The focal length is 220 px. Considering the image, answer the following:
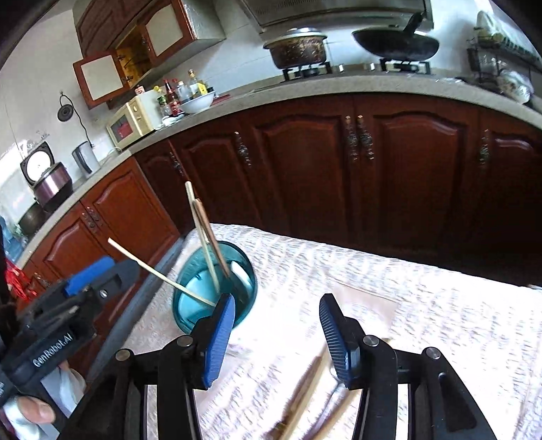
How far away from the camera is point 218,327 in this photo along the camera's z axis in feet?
0.279

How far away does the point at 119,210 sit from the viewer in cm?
102.5

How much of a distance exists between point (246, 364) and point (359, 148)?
633 millimetres

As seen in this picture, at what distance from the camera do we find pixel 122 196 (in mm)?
1037

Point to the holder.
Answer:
(243,304)

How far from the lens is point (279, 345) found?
276mm

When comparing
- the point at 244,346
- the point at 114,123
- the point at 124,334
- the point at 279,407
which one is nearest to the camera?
the point at 279,407

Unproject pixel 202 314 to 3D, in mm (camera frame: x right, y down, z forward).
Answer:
(-94, 127, 267)

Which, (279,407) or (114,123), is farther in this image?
(114,123)

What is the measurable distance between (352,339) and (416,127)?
25.17 inches

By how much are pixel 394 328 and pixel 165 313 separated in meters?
0.414

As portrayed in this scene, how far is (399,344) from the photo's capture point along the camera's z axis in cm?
21.8

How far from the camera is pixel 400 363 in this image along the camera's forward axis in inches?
2.34

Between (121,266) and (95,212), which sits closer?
(121,266)

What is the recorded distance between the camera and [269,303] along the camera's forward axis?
33.7 centimetres

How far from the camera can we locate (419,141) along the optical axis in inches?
19.56

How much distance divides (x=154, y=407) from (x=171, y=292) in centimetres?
24.5

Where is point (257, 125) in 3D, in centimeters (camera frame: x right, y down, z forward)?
(-4.5, -32.7, 69.6)
